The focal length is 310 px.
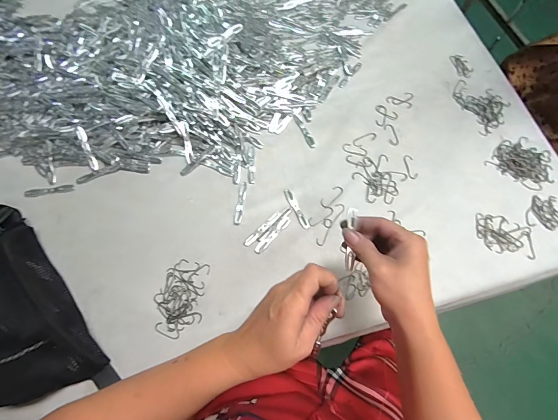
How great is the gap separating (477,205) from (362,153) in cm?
19.7

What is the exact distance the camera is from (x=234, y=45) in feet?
1.73

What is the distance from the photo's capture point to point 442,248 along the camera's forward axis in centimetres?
43.9

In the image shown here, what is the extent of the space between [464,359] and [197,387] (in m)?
1.33

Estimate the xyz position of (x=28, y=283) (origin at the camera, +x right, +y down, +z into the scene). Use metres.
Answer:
(-0.281, 0.083, 0.359)

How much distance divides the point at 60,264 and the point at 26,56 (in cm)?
38.4

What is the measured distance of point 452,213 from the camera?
18.30 inches

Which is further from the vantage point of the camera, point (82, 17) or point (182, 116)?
point (82, 17)

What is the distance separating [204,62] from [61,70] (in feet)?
0.79

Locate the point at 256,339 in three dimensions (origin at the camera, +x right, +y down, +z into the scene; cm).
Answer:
(-1.9, 11.4, 27.0)

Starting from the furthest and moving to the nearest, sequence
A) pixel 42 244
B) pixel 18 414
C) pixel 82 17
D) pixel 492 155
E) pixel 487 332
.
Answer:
pixel 487 332
pixel 82 17
pixel 492 155
pixel 42 244
pixel 18 414

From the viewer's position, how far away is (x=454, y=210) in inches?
18.38

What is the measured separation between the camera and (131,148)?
50.1cm

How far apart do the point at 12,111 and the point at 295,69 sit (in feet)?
1.53

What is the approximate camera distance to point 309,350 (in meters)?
0.27

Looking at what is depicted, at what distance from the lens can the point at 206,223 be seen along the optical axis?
17.88 inches

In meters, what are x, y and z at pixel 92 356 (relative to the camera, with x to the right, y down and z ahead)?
(-0.219, 0.174, 0.370)

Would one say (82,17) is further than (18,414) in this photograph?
Yes

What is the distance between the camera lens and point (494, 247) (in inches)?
17.31

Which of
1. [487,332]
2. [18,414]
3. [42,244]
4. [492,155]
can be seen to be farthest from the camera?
[487,332]

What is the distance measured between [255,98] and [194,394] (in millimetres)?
428

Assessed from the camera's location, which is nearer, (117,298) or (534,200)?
(117,298)

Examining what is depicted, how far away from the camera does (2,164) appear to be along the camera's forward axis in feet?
1.63
